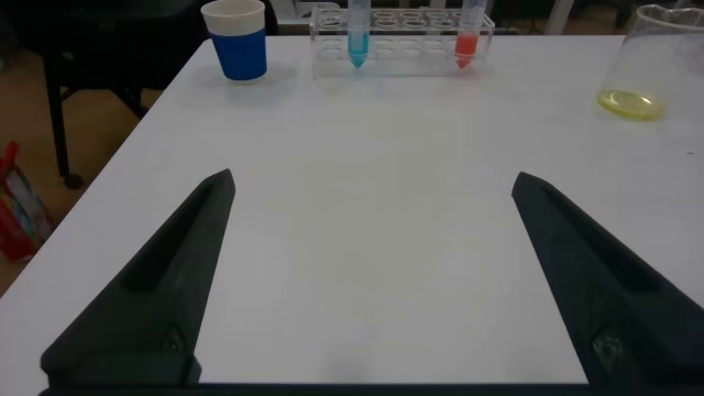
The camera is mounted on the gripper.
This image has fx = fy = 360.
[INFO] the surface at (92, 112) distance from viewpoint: 182.0 centimeters
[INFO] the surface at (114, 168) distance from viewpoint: 35.2 centimeters
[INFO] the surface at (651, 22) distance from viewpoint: 35.9 centimeters
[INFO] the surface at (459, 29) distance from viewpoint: 47.1 centimeters
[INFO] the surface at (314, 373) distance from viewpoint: 21.4 centimeters
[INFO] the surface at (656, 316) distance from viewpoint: 7.8 centimeters
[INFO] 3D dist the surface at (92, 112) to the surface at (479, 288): 216.1 centimeters
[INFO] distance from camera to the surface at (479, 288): 25.5 centimeters
